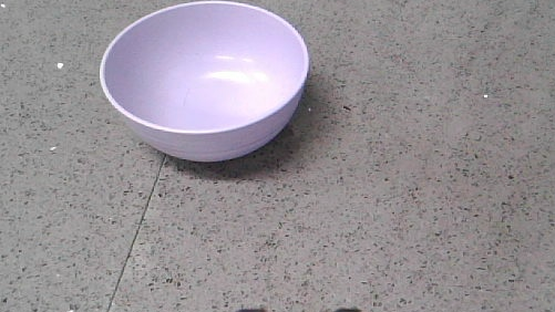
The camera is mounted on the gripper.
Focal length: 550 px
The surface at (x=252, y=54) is 31mm above the work surface.
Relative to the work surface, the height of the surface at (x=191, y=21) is 50mm.
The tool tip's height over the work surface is 170mm.
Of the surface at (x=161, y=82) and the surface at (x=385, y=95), the surface at (x=385, y=95) is lower.
